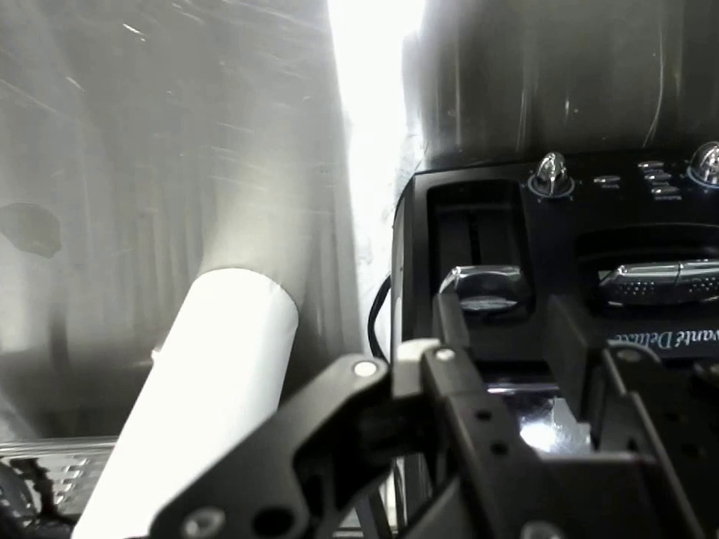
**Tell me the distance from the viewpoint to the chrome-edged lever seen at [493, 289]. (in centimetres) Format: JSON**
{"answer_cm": 27.9}

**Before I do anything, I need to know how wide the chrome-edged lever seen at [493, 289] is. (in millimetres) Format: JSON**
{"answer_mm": 24}

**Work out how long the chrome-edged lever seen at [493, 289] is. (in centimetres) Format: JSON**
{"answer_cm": 4.7}

